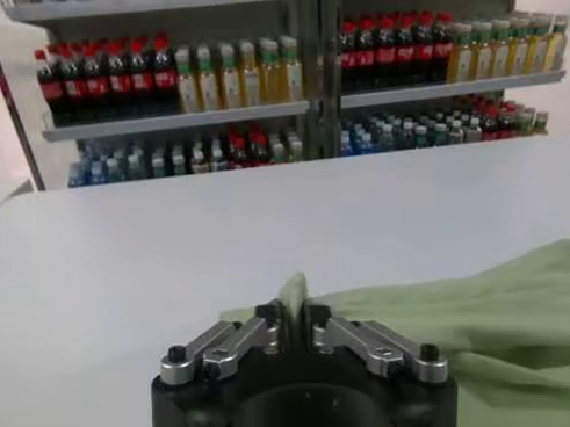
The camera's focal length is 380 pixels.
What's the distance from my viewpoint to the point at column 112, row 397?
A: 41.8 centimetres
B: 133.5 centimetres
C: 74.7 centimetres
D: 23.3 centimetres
D

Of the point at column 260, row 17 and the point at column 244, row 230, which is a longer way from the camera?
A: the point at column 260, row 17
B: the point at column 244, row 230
A

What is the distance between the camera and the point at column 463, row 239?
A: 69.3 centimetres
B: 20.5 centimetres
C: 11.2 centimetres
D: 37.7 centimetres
D

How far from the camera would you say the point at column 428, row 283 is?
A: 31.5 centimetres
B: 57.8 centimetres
A

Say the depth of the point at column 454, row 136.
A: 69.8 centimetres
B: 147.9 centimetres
B

